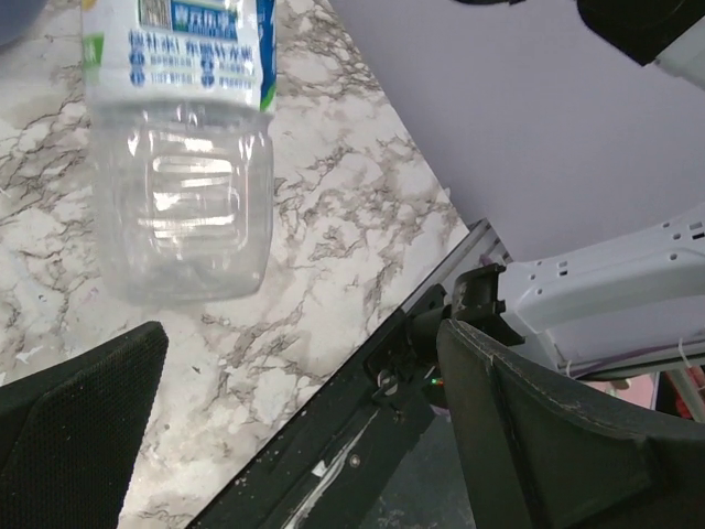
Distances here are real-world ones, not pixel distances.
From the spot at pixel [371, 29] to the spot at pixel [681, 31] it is 23.6 inches.
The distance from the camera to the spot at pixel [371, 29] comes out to 30.4 inches.
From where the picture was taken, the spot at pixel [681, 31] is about 9.8 inches away.
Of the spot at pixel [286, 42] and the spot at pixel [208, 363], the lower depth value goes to the spot at pixel [208, 363].
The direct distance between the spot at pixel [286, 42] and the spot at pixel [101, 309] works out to 17.7 inches.
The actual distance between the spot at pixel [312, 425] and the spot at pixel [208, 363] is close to 4.9 inches.
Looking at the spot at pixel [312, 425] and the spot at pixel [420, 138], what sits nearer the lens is the spot at pixel [312, 425].
